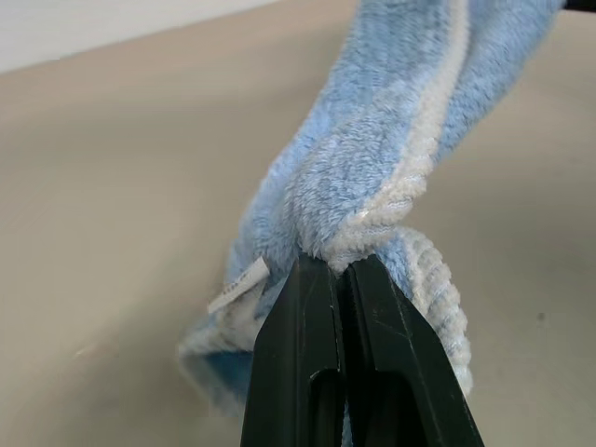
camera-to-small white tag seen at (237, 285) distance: 4.0 inches
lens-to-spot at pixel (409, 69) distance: 4.2 inches
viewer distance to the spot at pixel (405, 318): 2.7 inches
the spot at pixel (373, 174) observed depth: 3.5 inches
